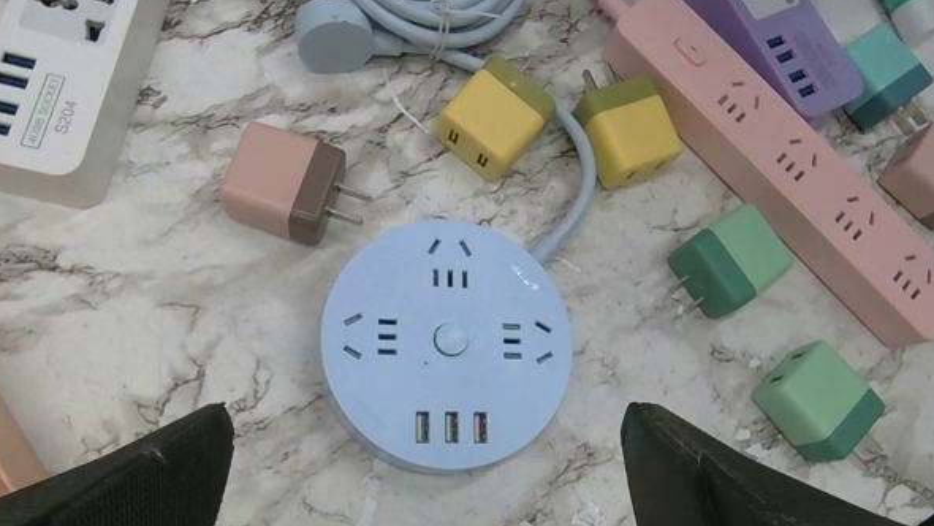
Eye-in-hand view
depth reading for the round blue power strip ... 29 centimeters.
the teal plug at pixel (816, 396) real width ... 5 centimeters.
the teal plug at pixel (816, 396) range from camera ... 32 centimeters.
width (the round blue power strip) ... 11 centimeters.
